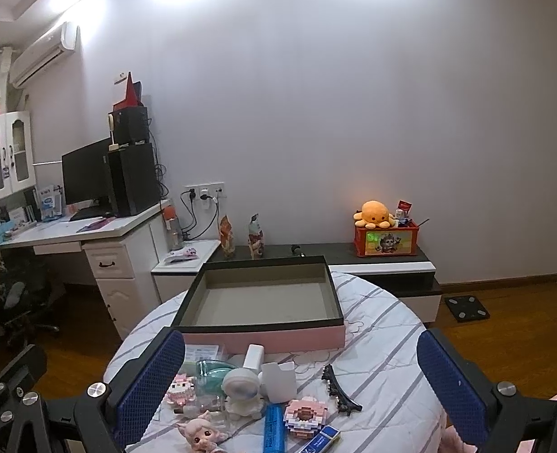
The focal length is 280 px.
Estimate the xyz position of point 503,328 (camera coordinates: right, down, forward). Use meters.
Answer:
(1.349, 0.586, 1.186)

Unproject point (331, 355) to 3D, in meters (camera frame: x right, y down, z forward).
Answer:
(0.080, 0.200, 0.396)

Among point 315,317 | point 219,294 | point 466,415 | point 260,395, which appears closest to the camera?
point 466,415

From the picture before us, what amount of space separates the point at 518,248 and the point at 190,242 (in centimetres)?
231.1

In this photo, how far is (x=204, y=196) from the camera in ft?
5.32

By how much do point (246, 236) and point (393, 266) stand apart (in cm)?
86.7

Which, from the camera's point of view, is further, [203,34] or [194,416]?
[203,34]

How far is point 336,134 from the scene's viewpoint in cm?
144.3

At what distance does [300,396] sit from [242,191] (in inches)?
53.74

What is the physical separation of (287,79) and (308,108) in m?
0.20

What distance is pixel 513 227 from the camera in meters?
1.44

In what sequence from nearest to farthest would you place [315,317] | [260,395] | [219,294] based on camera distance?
[260,395] → [315,317] → [219,294]

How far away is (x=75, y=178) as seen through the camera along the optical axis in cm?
150.8

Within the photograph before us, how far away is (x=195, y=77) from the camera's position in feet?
4.64

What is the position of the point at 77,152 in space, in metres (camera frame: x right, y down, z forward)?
(-1.340, -0.523, 1.456)

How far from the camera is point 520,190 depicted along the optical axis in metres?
1.35

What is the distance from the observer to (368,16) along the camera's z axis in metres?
1.20

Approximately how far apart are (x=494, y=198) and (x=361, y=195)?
3.059 feet

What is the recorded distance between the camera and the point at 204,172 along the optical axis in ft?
5.21

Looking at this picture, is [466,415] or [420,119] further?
[420,119]

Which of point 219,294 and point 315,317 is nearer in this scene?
point 315,317

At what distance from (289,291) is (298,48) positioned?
134.5 cm

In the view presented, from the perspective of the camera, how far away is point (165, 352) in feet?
0.30
